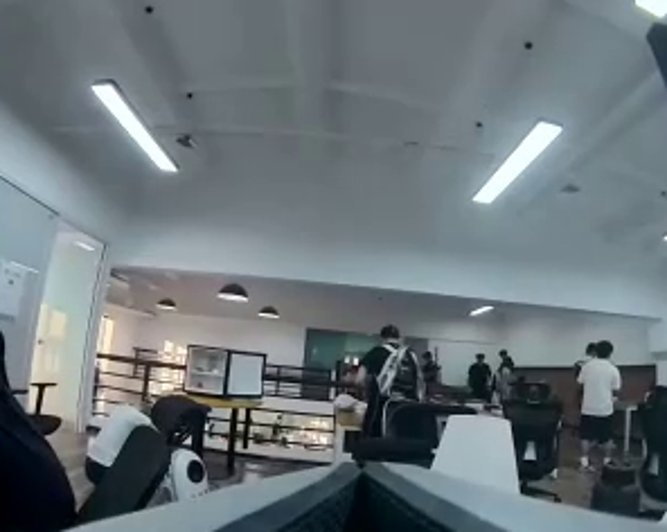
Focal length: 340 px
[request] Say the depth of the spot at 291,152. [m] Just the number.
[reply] 4.13
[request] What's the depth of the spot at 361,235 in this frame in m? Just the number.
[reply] 4.08
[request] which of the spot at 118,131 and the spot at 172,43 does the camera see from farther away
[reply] spot at 118,131
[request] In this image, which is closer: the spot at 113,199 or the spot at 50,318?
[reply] spot at 50,318
